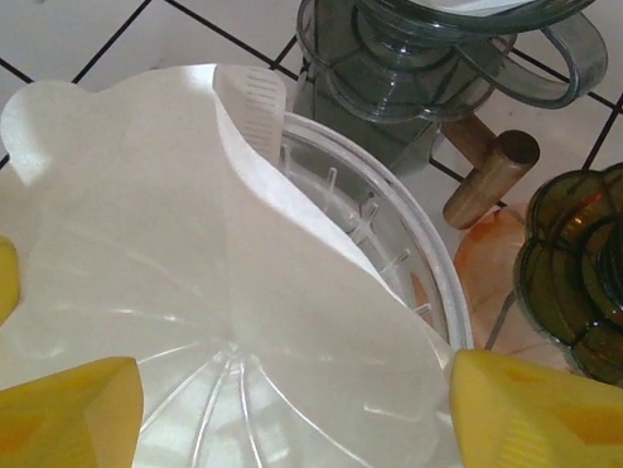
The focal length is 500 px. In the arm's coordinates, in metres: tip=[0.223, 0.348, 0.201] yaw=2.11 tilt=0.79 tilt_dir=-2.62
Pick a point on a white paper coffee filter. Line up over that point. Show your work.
White paper coffee filter: pixel (172, 254)
Going straight down, the gripper lands at: (289, 372)
Offset right in the image ~ -0.030 m
Offset up in the image ~ 0.031 m
Image right, in the arm's axes = (cos(yaw), sin(yaw)) = (cos(2.11), sin(2.11)) = (-0.513, 0.858)
Image up, in the arm's axes = (-sin(yaw), cos(yaw)) = (-0.858, -0.513)
Move = offset right * image right + offset up * image up = -0.030 * (-0.513, 0.858) + 0.031 * (-0.858, -0.513) = (-0.011, -0.042) m
Goal = tip + move = (0.223, 0.348) + (-0.011, -0.042) = (0.212, 0.306) m
Distance to move = sqrt((-0.011)**2 + (-0.042)**2) = 0.043 m
Lined up already (within 0.02 m)? 0.043 >= 0.02, so no
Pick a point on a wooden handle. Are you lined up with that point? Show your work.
Wooden handle: pixel (513, 154)
Going straight down, the gripper lands at: (289, 372)
Offset right in the image ~ 0.097 m
Offset up in the image ~ 0.086 m
Image right, in the arm's axes = (cos(yaw), sin(yaw)) = (cos(2.11), sin(2.11)) = (-0.513, 0.858)
Image up, in the arm's axes = (-sin(yaw), cos(yaw)) = (-0.858, -0.513)
Move = offset right * image right + offset up * image up = 0.097 * (-0.513, 0.858) + 0.086 * (-0.858, -0.513) = (-0.124, 0.039) m
Goal = tip + move = (0.223, 0.348) + (-0.124, 0.039) = (0.099, 0.387) m
Distance to move = sqrt((-0.124)**2 + 0.039**2) = 0.130 m
Lined up (within 0.02 m)? 0.130 >= 0.02, so no
